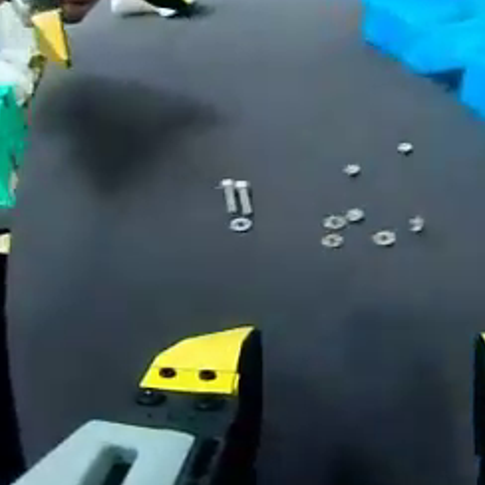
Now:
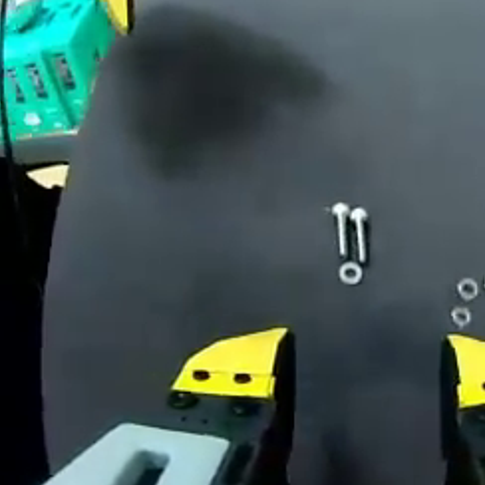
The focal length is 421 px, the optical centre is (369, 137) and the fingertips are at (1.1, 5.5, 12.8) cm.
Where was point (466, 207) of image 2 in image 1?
[330, 172]
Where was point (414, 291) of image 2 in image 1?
[293, 230]
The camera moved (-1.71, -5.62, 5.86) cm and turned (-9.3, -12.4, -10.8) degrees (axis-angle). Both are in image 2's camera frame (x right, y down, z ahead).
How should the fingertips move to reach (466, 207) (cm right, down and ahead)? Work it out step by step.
In image 1: (330, 172)
Lens distortion: small
With the camera's turn undone = (330, 172) rotated by (9.3, 12.4, 10.8) degrees = (422, 104)
Disparity in y = 104 - 207 = -103 px
Pixels from centre = 104 - 137 = -33 px
Depth = (focal length * move down - pixels from centre * move ahead) / disparity = (421 * (-5.62) - (-33) * 5.86) / (-103) = (-2366.02 - (-193.38)) / (-103) = -2172.64 / (-103) = 21.1 cm
Right of the camera = (x - centre x) * depth / focal length = (466 - 369) * 21.1 / 421 = 4.9 cm
Down from the camera = (y - centre y) * depth / focal length = (207 - 137) * 21.1 / 421 = 3.5 cm
From the fingertips = (right, down, depth) - fingertips = (4.9, 3.5, 21.1) - (1.1, 5.5, 12.8) = (3.8, -2.0, 8.3) cm
Between the fingers? no
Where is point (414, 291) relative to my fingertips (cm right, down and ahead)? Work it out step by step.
In image 1: (293, 230)
Lens distortion: small
With the camera's turn undone = (293, 230) rotated by (9.3, 12.4, 10.8) degrees = (376, 153)
Disparity in y = 153 - 291 = -138 px
Pixels from centre = 153 - 137 = 16 px
Depth = (focal length * move down - pixels from centre * move ahead) / disparity = (421 * (-5.62) - 16 * 5.86) / (-138) = (-2366.02 - 93.76) / (-138) = -2459.78 / (-138) = 17.8 cm
Right of the camera: about 2.0 cm
Down from the camera: about 6.9 cm
From the fingertips = (right, down, depth) - fingertips = (2.0, 6.9, 17.8) - (1.1, 5.5, 12.8) = (0.9, 1.4, 5.0) cm
Between the fingers? no
